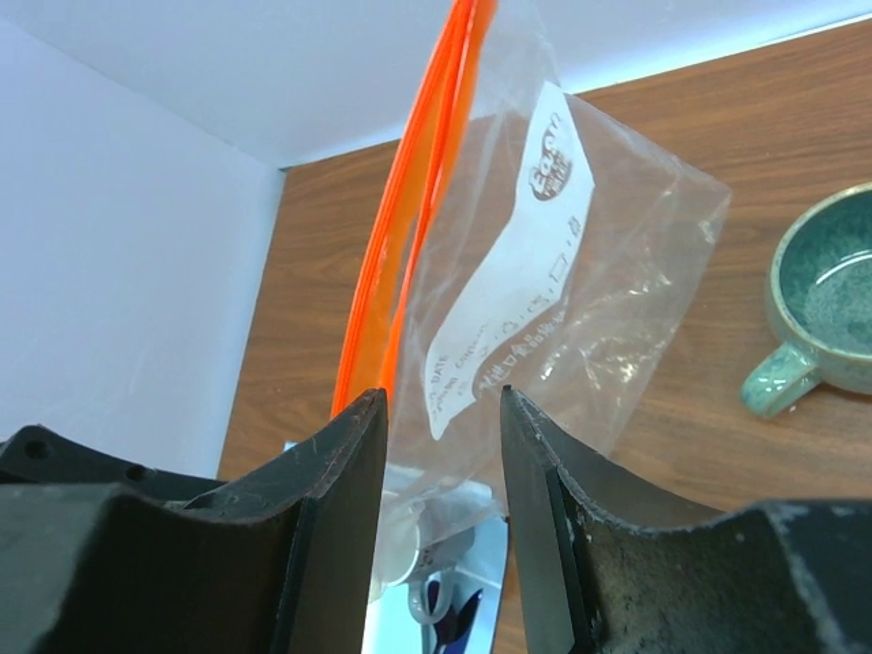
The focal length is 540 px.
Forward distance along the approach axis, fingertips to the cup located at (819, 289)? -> 15.3 cm
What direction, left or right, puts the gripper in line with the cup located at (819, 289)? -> right
